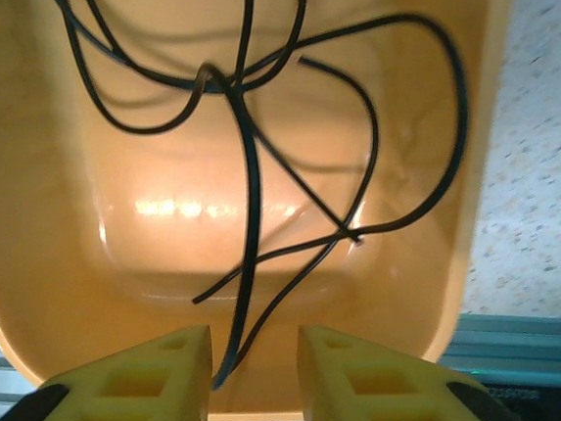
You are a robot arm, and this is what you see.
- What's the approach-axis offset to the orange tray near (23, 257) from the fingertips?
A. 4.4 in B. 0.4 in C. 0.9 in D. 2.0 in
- D
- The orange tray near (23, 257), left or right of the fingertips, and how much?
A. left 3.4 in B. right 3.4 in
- A
